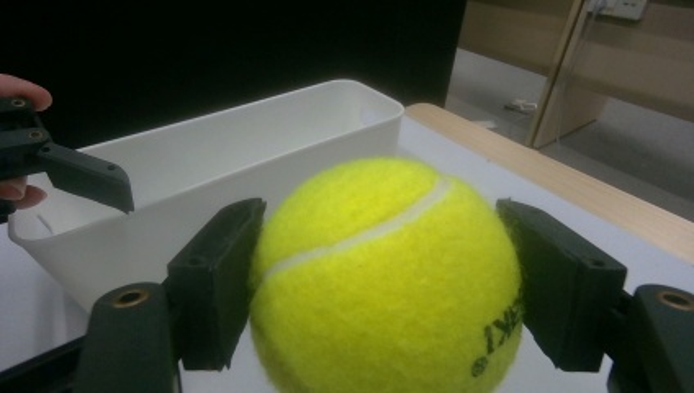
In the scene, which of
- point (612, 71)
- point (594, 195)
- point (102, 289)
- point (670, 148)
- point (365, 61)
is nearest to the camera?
point (102, 289)

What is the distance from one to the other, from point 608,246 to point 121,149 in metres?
0.407

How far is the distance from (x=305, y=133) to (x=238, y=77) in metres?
0.730

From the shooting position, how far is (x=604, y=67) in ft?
4.559

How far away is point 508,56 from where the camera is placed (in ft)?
5.483

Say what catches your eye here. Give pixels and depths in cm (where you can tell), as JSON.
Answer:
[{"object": "ball", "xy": [385, 277], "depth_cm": 5.4}, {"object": "bin", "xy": [221, 172]}]

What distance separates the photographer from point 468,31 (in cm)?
176.9

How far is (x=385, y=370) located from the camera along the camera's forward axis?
0.052m

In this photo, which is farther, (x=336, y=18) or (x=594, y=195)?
(x=336, y=18)

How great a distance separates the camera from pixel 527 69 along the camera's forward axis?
1.625 m

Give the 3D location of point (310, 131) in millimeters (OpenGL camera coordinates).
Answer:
(-36, 67, -361)

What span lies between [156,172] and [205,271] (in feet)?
0.883

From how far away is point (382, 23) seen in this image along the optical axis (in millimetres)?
1130

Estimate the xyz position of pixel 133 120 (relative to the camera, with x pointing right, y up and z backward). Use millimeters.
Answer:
(-540, 197, -899)

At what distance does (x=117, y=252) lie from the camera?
0.210 meters

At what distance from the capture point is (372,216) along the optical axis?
0.061 meters

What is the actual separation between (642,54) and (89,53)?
1.734m

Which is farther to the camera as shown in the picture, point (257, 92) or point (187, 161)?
point (257, 92)
